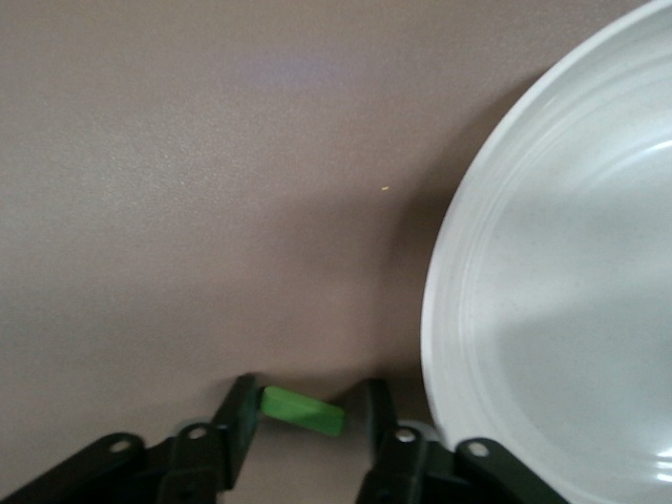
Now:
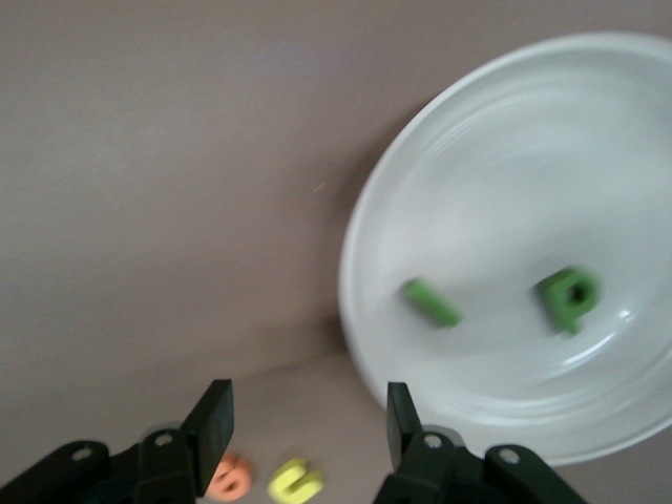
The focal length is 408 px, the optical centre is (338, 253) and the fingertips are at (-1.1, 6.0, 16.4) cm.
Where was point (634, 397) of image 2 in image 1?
out of view
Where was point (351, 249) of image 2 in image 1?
[433, 286]
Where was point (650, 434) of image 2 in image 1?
out of view
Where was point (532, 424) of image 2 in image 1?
out of view
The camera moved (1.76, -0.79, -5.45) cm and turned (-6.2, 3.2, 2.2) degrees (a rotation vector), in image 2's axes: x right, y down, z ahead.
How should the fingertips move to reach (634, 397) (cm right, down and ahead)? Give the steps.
In image 1: out of view, so can't triangulate
Estimated depth ≈ 20.9 cm
Right of the camera ≈ 15.4 cm
Down from the camera ≈ 7.5 cm
Offset = (right, down, depth) - fingertips = (15.4, 7.5, 20.9) - (-1.1, 6.0, 16.4) = (16.5, 1.5, 4.5) cm
Between the fingers? no
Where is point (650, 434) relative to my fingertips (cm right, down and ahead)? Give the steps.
In image 1: out of view, so can't triangulate
Estimated depth ≈ 20.2 cm
Right of the camera ≈ 15.6 cm
Down from the camera ≈ 9.1 cm
Offset = (right, down, depth) - fingertips = (15.6, 9.1, 20.2) - (-1.1, 6.0, 16.4) = (16.7, 3.1, 3.8) cm
Between the fingers? no
